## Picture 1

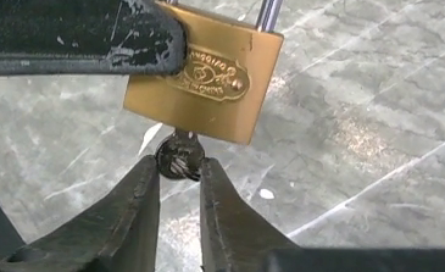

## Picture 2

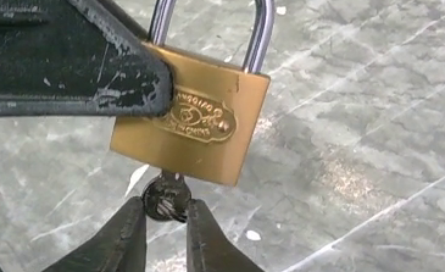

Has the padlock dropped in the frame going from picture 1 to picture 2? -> Yes.
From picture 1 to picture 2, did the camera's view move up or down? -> Up.
